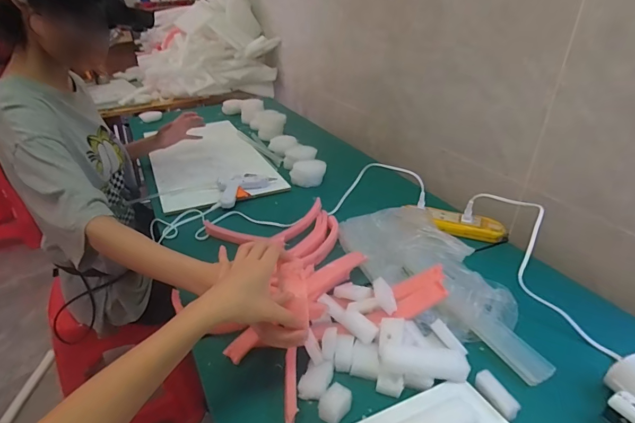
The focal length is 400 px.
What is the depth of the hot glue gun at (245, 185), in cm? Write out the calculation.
Opposite edges: (221, 195), (276, 179)
Actual size ~ 13.1 cm
Apparent size = sqrt((276 - 221)**2 + (195 - 179)**2) = 57 px
Depth = focal length * actual size / apparent size = 400 * 13.1 / 57 = 91.9 cm
